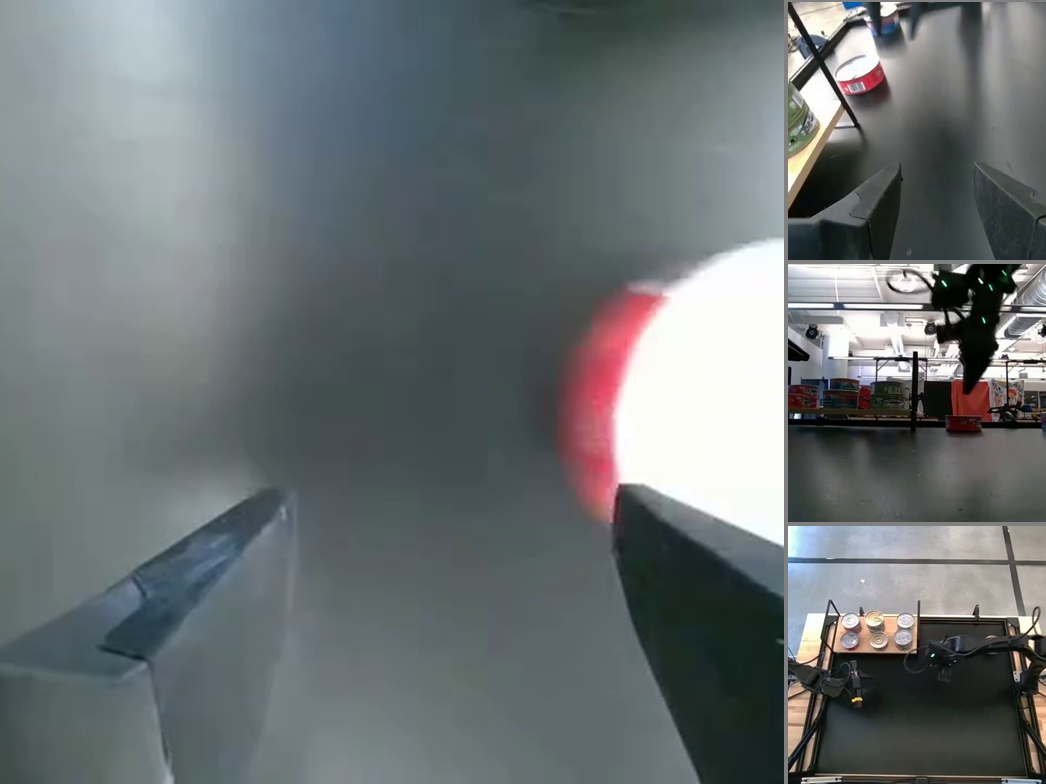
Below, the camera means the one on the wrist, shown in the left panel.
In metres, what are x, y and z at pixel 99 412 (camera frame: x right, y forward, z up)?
(-0.071, 0.171, -0.005)

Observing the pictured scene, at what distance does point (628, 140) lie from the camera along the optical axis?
0.185m

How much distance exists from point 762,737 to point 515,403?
122mm

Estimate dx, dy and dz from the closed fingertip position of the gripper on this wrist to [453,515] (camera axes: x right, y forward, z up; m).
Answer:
(0.006, 0.078, -0.014)

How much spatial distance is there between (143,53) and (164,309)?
60mm

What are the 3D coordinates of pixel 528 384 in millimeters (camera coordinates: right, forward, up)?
(36, 187, 2)

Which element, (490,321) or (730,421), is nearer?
(730,421)

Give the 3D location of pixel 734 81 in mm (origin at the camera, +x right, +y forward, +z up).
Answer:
(92, 188, 83)

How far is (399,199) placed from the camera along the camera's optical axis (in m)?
0.178

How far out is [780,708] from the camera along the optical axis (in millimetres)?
67

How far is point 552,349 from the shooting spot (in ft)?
0.615

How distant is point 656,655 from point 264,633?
0.051 meters

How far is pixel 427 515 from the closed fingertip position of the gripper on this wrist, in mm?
79

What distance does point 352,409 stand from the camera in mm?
181

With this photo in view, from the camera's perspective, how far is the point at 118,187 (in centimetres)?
16.7

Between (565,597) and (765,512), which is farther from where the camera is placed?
(565,597)

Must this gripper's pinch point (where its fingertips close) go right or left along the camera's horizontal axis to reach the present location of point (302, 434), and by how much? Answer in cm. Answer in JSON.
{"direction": "left", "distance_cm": 3.4}

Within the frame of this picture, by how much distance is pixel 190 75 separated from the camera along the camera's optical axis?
0.167 m

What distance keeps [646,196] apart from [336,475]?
110mm

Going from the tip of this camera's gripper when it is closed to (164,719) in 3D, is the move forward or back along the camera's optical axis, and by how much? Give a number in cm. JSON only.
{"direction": "back", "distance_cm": 4.9}

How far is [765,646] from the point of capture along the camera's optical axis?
0.069 metres

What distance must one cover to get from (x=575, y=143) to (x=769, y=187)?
0.189 feet

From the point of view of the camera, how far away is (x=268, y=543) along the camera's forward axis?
0.290ft

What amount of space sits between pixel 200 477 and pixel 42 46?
0.108 metres
